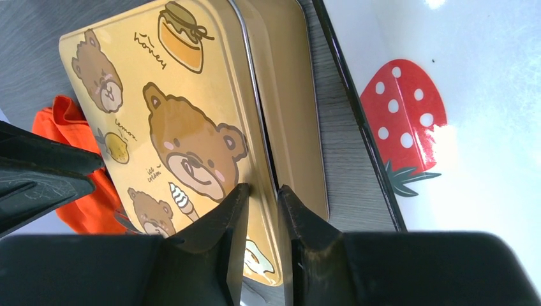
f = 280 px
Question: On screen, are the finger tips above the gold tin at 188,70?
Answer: No.

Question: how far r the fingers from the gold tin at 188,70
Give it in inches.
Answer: Approx. 2.8 inches.

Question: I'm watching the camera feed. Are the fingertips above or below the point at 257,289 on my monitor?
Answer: Above.

